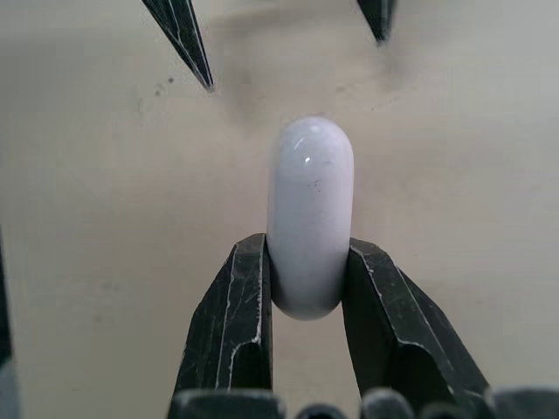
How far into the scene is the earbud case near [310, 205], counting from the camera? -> Approximately 7.7 cm.
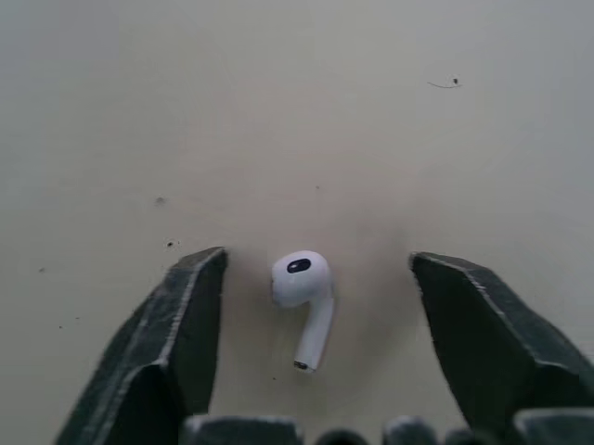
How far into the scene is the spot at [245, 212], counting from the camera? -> Approximately 10.8 cm.
